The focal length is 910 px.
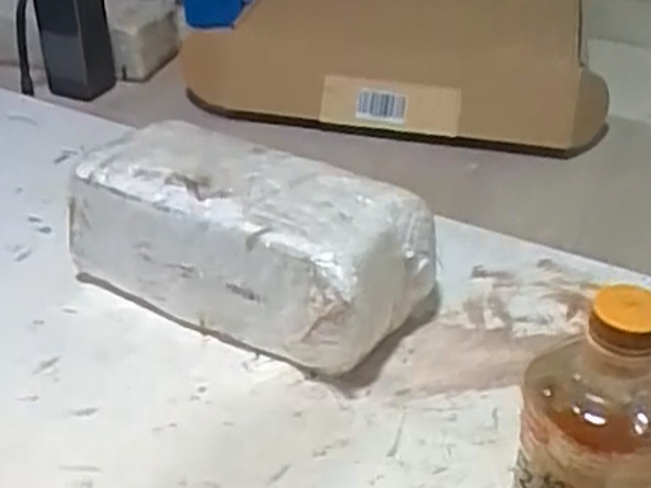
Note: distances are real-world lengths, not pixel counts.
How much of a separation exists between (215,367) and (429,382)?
15.1 centimetres

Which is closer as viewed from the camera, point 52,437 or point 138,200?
point 52,437

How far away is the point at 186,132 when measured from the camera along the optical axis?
0.727 metres

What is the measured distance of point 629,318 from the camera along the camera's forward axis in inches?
13.69

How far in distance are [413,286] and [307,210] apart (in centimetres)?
9.3

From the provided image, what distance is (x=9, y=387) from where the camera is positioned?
61.9cm

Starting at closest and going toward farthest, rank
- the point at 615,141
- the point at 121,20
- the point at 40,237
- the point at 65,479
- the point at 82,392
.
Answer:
the point at 65,479 → the point at 82,392 → the point at 40,237 → the point at 615,141 → the point at 121,20

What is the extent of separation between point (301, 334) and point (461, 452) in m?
0.129

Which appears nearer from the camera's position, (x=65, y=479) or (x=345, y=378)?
(x=65, y=479)

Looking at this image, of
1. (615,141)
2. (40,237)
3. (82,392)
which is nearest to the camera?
(82,392)

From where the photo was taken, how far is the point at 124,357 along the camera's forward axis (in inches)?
25.89

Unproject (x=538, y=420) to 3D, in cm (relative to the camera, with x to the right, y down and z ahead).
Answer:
(8.9, 7.4, 37.2)

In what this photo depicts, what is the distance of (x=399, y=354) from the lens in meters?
0.644

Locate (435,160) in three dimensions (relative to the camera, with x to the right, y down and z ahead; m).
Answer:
(0.115, -0.087, 0.938)

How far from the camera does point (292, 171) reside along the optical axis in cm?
66.5

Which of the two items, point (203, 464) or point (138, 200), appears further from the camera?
point (138, 200)

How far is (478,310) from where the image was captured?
0.692 metres

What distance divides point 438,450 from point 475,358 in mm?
97

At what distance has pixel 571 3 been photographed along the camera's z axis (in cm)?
102.9

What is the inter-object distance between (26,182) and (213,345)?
333 millimetres

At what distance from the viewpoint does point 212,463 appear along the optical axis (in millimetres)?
557

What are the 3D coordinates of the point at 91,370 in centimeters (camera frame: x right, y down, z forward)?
(-15.9, 8.7, 63.1)

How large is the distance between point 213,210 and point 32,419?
17.6 centimetres
